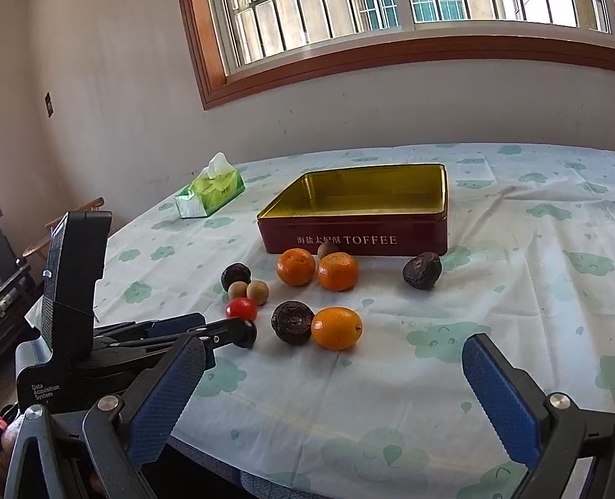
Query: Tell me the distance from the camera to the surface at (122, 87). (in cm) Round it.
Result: 120 centimeters
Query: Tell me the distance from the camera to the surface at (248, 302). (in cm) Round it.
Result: 29 centimeters
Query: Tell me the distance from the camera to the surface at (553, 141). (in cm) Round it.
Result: 60 centimeters
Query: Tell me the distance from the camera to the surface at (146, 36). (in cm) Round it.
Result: 99 centimeters
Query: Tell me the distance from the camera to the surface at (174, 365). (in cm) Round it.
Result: 9 centimeters
